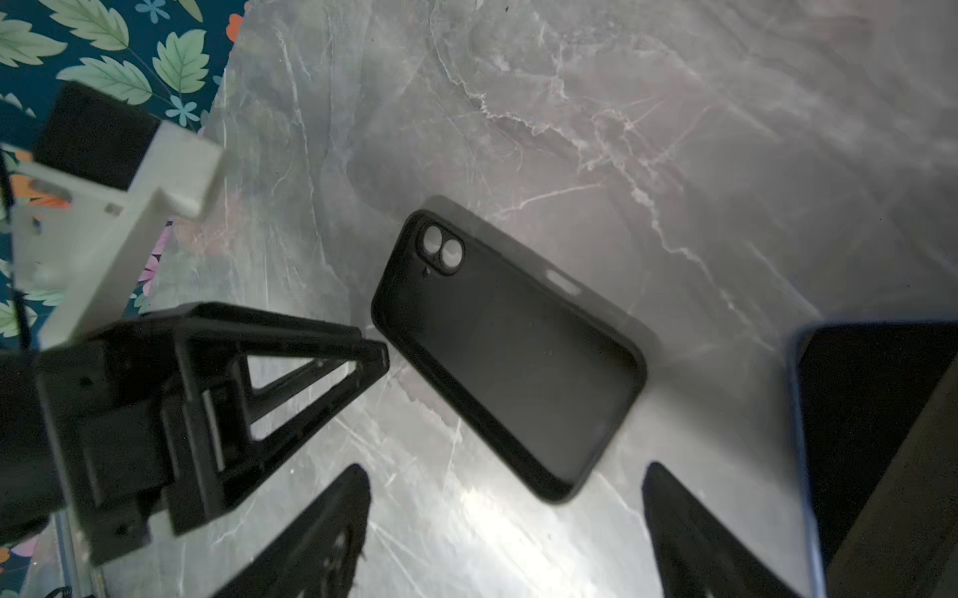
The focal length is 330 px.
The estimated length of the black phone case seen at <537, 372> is 15.4 cm.
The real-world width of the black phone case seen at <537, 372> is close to 7.7 cm.
